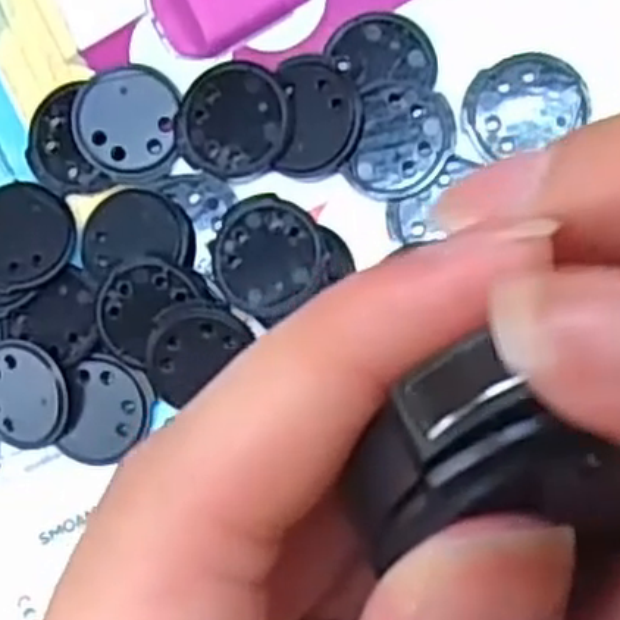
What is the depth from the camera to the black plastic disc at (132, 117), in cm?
26.5
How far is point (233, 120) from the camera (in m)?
0.255
